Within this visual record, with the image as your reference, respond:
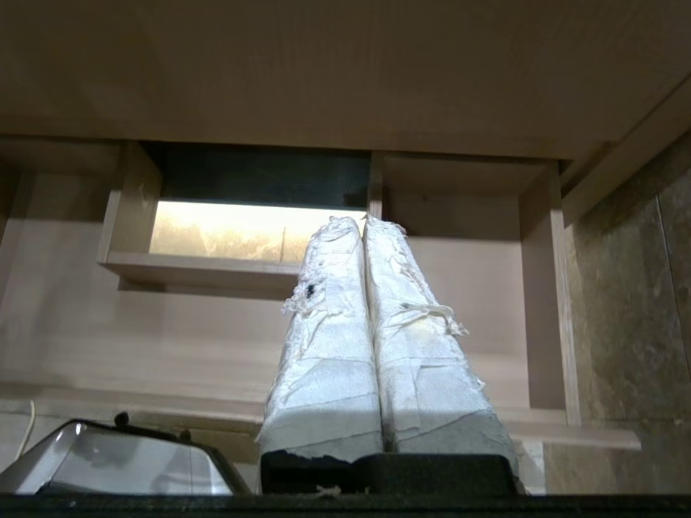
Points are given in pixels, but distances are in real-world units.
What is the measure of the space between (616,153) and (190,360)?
670mm

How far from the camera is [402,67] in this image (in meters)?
0.48

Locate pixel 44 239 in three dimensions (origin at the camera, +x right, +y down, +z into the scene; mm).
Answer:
(-515, -33, 764)

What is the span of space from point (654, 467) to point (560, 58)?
52.5cm

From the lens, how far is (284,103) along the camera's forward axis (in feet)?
1.79

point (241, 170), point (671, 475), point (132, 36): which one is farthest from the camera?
point (241, 170)

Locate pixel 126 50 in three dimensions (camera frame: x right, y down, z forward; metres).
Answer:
(-0.228, -0.217, 0.470)

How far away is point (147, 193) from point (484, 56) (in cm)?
56.3

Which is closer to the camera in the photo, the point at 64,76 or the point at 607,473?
the point at 64,76

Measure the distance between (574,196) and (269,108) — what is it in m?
0.49

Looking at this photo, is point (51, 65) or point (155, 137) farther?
point (155, 137)

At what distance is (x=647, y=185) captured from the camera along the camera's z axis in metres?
0.66

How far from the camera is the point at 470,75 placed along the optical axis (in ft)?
1.61

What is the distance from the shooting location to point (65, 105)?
0.56 meters

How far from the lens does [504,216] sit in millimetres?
805

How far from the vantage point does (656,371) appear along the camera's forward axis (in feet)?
2.04

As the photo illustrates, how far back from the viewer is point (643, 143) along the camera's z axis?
1.965 feet

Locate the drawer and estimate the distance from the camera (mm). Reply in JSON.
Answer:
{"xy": [73, 345], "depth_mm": 713}
